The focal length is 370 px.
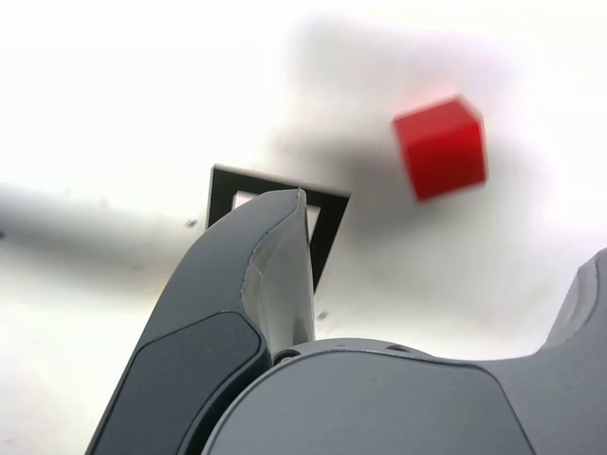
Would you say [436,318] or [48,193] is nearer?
[48,193]

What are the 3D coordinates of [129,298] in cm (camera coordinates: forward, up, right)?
(33.3, -6.3, -15.5)

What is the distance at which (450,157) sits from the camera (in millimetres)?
205

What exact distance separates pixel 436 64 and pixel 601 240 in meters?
0.194

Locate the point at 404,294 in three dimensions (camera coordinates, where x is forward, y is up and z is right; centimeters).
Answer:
(31.8, -5.7, 8.9)

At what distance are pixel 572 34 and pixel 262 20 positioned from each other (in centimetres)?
16.7

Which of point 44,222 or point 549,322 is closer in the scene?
point 44,222

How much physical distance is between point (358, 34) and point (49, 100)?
19.1 centimetres

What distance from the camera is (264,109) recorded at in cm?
22.8

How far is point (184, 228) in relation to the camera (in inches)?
11.18

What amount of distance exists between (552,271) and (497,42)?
19.3cm

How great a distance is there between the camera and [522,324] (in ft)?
1.108

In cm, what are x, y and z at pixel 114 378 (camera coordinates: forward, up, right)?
(41.4, -17.0, -21.0)

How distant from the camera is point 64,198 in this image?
0.272m

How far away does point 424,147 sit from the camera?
7.98 inches

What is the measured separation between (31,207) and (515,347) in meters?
0.441

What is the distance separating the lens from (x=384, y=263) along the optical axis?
0.298 m

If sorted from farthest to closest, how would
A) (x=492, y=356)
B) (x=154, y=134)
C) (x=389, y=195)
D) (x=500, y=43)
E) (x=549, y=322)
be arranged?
(x=492, y=356) → (x=549, y=322) → (x=389, y=195) → (x=154, y=134) → (x=500, y=43)

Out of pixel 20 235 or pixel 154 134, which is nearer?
pixel 154 134

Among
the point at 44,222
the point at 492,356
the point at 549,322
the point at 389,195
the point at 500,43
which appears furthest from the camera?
the point at 492,356

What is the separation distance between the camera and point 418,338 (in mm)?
353

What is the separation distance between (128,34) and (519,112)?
233mm

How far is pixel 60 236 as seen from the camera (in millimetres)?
293
